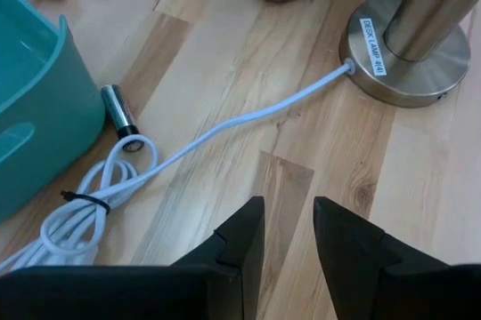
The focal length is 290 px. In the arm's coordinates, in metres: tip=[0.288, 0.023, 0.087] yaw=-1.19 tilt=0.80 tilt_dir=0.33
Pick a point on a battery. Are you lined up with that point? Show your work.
Battery: at (118, 112)
Where the gripper would land, going straight down: (270, 248)
Offset right in the image ≈ -0.104 m
Offset up in the image ≈ 0.085 m
Image right, in the arm's axes = (cos(yaw), sin(yaw)) = (cos(-1.19), sin(-1.19)) = (0.372, -0.928)
Image up, in the arm's axes = (-sin(yaw), cos(yaw)) = (0.928, 0.372)
Move = offset right × image right + offset up × image up = -0.104 × (0.372, -0.928) + 0.085 × (0.928, 0.372) = (0.040, 0.128) m
Target = tip + move = (0.288, 0.023) + (0.040, 0.128) = (0.328, 0.151) m
Length of the move = √(0.040² + 0.128²) = 0.134 m
Lined up (within 0.02 m)? 0.134 ≥ 0.02, so no
